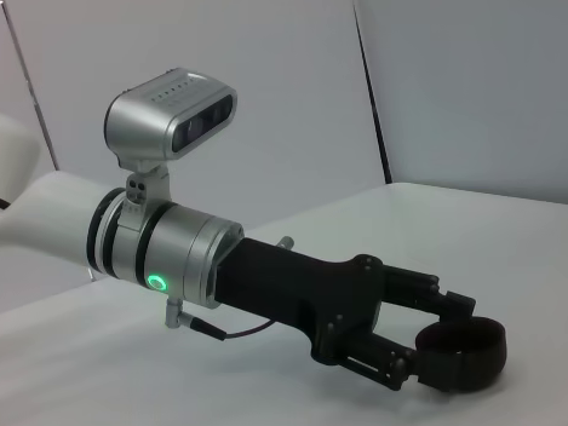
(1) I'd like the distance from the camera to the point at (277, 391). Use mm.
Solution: 478 mm.
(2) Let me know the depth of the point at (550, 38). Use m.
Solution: 0.677 m.
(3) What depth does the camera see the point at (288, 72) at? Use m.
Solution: 0.898 m.
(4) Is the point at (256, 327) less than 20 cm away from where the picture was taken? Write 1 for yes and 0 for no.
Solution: 0
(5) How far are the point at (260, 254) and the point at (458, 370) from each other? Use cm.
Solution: 13.3 cm.
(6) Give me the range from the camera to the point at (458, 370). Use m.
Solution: 0.413 m.
